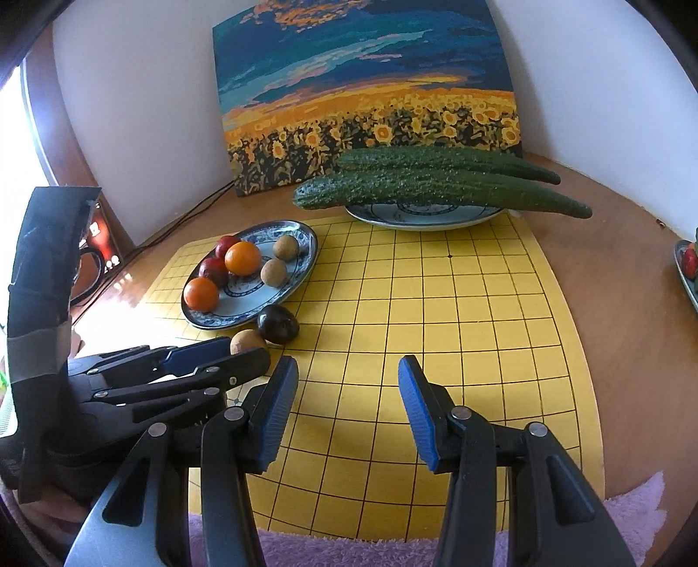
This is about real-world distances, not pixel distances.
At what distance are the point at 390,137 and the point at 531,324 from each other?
1.081ft

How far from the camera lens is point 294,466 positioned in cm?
12.2

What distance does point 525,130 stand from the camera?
326mm

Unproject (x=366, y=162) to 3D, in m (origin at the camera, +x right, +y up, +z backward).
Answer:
(0.020, 0.160, -0.304)

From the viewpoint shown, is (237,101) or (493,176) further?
(237,101)

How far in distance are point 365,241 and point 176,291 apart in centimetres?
22.8

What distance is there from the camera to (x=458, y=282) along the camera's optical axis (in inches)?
7.43

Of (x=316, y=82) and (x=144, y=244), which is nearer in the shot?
(x=316, y=82)

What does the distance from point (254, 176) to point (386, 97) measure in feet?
0.855

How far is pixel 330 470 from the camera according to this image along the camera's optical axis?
11.8 cm

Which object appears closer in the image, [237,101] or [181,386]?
[181,386]

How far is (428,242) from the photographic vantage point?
0.749 feet

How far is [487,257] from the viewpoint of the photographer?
0.656 feet

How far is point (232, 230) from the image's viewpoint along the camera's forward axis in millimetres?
352

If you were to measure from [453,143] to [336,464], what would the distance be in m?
0.410

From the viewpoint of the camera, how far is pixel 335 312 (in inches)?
7.72

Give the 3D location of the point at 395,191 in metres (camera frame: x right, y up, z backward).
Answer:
(0.038, 0.085, -0.217)

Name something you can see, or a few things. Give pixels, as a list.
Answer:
- purple towel [393,550]
